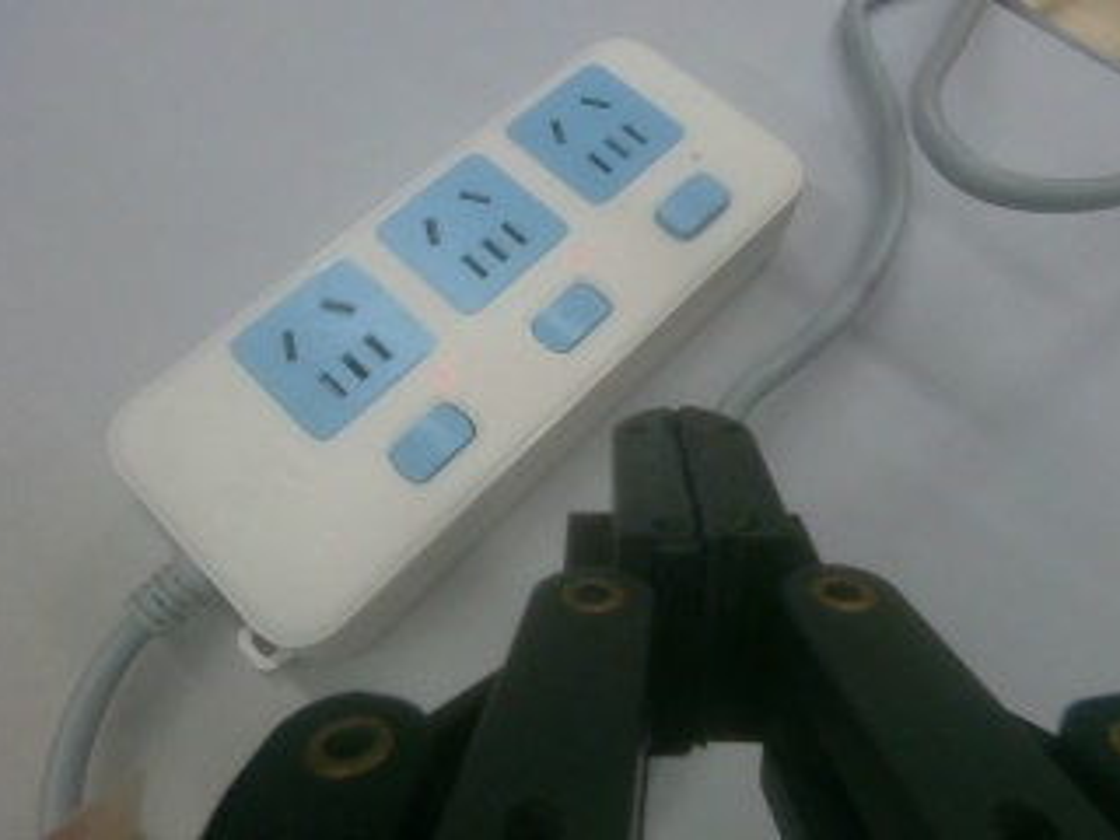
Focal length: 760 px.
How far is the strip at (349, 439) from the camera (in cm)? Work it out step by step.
True size ≈ 18.6 cm
Edges: (122, 618), (752, 123)
Apparent size = √((752 - 122)² + (618 - 123)²) = 801 px
Distance = focal length · true size / apparent size = 760 · 18.6 / 801 = 17.6 cm
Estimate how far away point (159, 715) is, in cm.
16.7
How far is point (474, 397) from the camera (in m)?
0.166
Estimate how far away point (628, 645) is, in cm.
6.6
